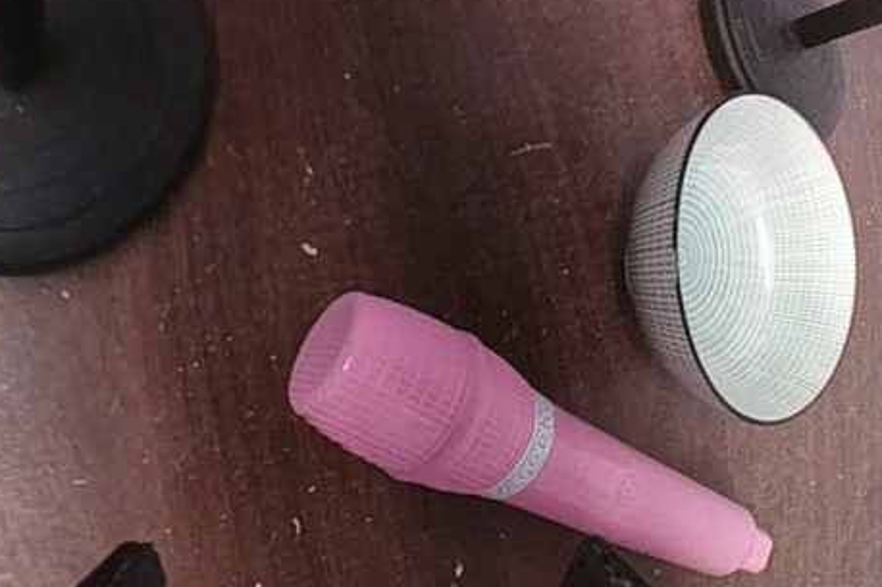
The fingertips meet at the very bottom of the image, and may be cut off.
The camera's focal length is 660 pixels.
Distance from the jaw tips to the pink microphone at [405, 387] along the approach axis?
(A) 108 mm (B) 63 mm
(B) 63 mm
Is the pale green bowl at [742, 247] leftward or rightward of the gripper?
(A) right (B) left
(A) right
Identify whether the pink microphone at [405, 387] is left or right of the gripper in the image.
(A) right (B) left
(A) right
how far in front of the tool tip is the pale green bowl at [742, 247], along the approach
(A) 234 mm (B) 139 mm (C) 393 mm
(B) 139 mm
